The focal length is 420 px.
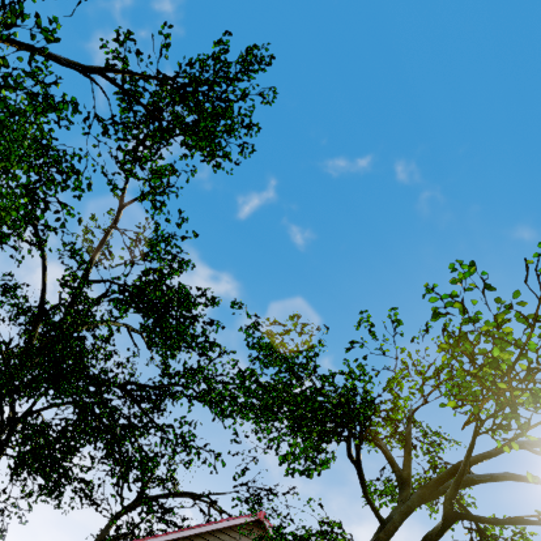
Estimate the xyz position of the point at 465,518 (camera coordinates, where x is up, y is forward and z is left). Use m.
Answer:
(-3.67, 6.51, -2.82)

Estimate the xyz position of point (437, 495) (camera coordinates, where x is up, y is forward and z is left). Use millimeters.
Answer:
(-5587, 10813, -4016)

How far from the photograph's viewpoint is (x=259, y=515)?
53.5 ft

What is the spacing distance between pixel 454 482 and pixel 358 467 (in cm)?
427

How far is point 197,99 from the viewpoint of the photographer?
10.2m

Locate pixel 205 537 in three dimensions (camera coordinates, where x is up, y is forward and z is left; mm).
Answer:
(-10300, 15573, 2570)

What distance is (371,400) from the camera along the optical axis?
32.9ft

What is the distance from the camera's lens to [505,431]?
6677 millimetres

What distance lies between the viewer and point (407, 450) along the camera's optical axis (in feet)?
38.4

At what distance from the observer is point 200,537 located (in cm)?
1555

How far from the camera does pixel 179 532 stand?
15.3 metres

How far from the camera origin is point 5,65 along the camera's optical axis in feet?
16.8

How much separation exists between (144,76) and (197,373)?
13.4 m

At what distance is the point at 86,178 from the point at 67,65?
3650 millimetres

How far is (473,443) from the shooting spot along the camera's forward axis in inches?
253
